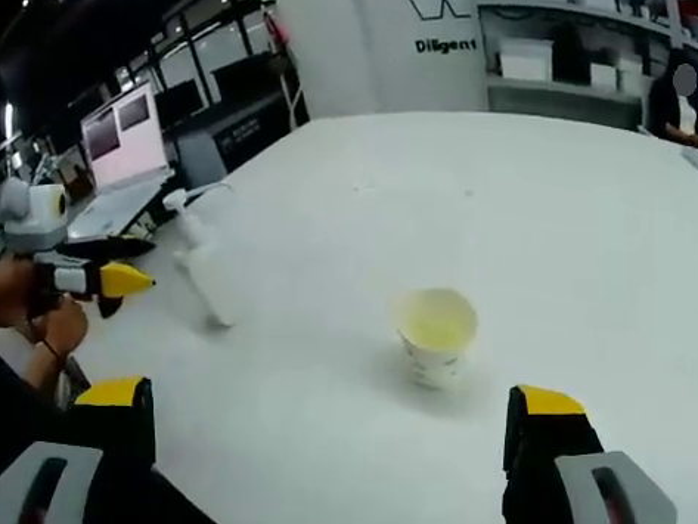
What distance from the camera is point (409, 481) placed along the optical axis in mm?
222

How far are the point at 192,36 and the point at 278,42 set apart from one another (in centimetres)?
192.8

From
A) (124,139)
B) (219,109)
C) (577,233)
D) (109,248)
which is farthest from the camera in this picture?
(219,109)

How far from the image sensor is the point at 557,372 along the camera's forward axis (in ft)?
0.863

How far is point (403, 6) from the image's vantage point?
1960mm

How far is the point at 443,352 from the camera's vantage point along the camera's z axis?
0.235 meters

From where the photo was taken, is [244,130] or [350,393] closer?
[350,393]

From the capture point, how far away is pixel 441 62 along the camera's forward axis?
86.96 inches

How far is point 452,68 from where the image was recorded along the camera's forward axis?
2212 mm

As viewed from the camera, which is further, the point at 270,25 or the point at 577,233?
the point at 270,25

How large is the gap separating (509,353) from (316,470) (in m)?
0.230

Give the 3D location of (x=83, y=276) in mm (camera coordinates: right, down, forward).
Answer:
(-222, 17, 193)

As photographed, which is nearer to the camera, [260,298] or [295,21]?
[260,298]

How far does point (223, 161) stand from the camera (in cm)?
217.2

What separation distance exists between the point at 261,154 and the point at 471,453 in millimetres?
1041

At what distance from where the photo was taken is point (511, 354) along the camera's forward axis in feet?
0.977

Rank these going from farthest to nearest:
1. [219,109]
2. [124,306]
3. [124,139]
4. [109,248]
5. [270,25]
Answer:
[219,109], [270,25], [124,139], [124,306], [109,248]

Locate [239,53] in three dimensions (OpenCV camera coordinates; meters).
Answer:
(-1.268, -2.518, 2.990)

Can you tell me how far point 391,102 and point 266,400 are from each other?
2.848 m

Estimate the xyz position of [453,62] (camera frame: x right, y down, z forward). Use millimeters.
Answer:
(948, -1675, 2173)

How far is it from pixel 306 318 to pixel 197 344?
0.163 m

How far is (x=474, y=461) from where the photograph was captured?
0.730 ft

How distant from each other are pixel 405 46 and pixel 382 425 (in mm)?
2835
